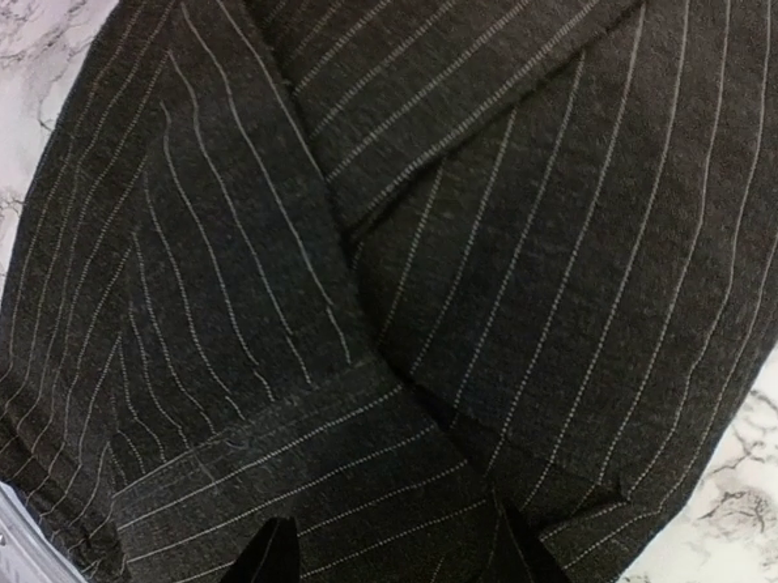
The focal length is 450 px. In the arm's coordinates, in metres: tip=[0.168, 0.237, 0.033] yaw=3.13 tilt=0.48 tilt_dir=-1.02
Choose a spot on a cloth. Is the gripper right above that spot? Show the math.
Cloth: pixel (372, 268)
Where the gripper would land: (384, 527)
Gap right in the picture ≈ -0.004 m
Gap up in the picture ≈ 0.061 m
Picture right, in the arm's axes = (cos(yaw), sin(yaw)) = (cos(3.13), sin(3.13)) = (-1.000, 0.012)
Picture up, in the arm's axes = (-sin(yaw), cos(yaw)) = (-0.012, -1.000)
Move = gap right * picture right + gap up * picture up = -0.004 * (-1.000, 0.012) + 0.061 * (-0.012, -1.000) = (0.003, -0.061) m
New position = tip + move = (0.168, 0.237) + (0.003, -0.061) = (0.171, 0.176) m
Length of the move = sqrt(0.003^2 + (-0.061)^2) = 0.061 m
Lined up (within 0.02 m)? 0.061 >= 0.02, so no
